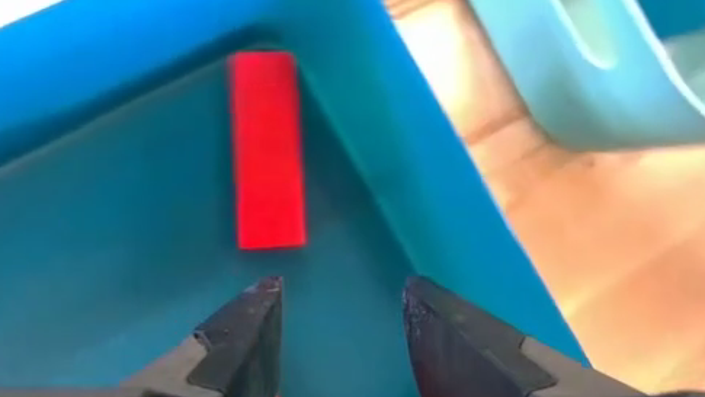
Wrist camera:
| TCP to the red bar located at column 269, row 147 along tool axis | 8.0 centimetres |
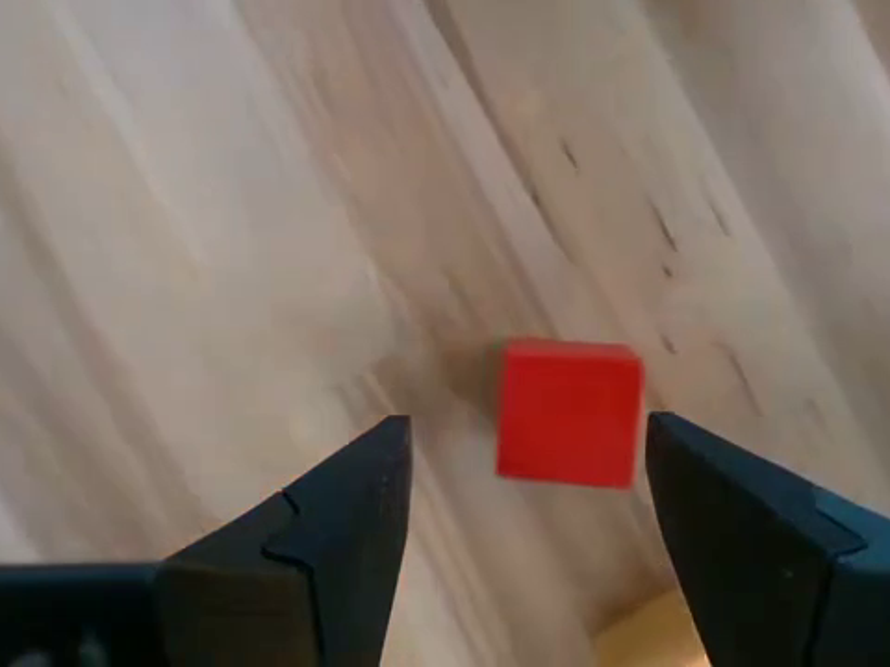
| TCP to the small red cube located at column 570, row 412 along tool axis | 2.2 centimetres |
